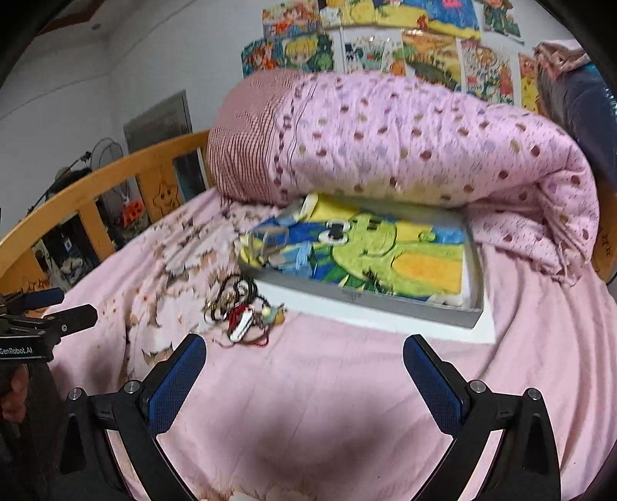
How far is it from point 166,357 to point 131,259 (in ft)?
0.884

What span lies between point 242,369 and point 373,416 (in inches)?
5.55

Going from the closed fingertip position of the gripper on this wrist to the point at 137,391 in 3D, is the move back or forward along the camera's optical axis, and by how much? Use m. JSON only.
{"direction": "back", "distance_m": 0.070}

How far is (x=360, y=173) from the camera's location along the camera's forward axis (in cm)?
37.6

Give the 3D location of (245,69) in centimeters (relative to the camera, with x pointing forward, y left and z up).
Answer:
(88.9, 31.3, 105.6)

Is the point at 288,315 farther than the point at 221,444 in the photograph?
Yes

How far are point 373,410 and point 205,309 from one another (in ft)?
0.824

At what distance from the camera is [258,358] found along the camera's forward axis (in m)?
0.241

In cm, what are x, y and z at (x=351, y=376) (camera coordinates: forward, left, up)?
(21.5, -4.6, -10.6)

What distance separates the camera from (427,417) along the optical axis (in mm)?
162

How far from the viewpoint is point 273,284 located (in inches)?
13.34

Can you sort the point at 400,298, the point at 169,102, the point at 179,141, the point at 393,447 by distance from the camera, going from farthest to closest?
the point at 169,102 → the point at 179,141 → the point at 400,298 → the point at 393,447

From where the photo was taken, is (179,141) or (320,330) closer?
(320,330)

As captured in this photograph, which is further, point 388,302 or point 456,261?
point 456,261

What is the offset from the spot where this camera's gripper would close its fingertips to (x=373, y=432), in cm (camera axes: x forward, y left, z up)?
(3.4, -5.9, -10.6)

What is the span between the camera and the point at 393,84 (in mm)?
367

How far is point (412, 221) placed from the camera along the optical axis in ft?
1.381

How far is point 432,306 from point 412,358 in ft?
0.537

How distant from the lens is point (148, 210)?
50.7cm

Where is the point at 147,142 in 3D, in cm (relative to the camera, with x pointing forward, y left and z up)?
(137.1, 124.7, 100.7)

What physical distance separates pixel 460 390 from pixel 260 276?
0.303 meters

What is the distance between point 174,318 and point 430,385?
326mm

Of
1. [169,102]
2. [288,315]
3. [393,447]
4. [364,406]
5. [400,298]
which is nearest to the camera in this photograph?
[393,447]

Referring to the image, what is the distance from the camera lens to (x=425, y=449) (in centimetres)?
13.7

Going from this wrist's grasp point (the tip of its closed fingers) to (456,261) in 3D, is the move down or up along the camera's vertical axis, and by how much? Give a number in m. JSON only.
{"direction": "up", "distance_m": 0.049}

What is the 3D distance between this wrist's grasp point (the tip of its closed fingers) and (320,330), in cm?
14.3

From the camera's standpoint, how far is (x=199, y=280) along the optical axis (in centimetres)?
35.5
